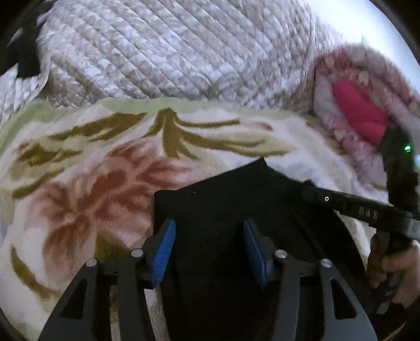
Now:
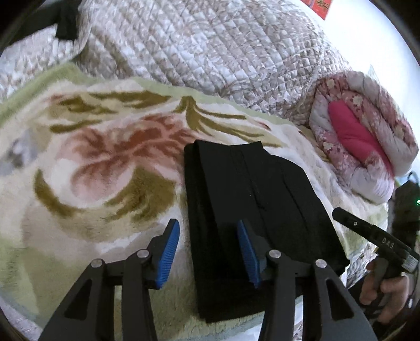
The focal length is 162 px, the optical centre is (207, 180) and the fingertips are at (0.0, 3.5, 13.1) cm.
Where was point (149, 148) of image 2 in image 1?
[109, 206]
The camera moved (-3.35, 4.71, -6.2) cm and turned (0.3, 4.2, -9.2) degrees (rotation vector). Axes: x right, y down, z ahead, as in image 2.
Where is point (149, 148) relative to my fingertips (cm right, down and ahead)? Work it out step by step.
In image 1: (109, 206)
Lens distortion: too large to triangulate
Depth ~ 18.7 cm
Right of the camera ~ -7.1 cm
Down from the camera ~ -3.9 cm
Offset = (right, down, depth) - fingertips = (-7.1, -3.9, 18.7) - (0.0, 3.5, 13.1) = (-7.1, -7.4, 5.6) cm
Between the fingers? no
